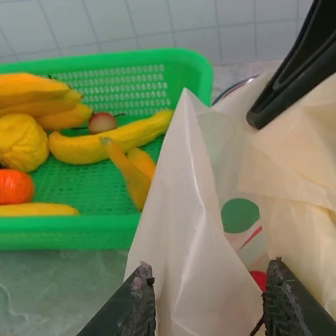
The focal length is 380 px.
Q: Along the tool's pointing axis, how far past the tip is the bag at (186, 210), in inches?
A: 0.6 inches
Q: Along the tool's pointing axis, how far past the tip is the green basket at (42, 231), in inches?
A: 6.9 inches
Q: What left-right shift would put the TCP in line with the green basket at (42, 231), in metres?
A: left by 0.136 metres
